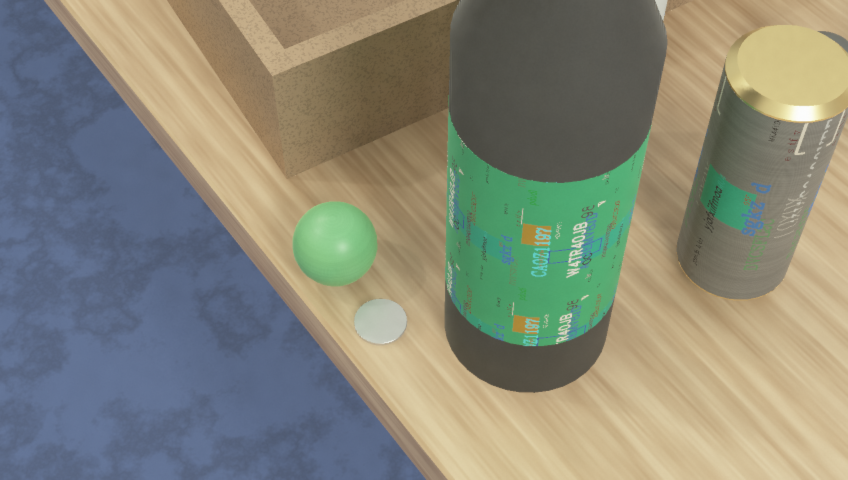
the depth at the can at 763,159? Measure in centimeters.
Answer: I'd estimate 52.2 cm.
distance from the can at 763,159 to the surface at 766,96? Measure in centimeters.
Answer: 3.1 cm or so.
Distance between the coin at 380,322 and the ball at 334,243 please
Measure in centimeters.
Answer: Looks like 4.5 cm.
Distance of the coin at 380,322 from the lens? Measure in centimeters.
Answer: About 59.8 cm from the camera.
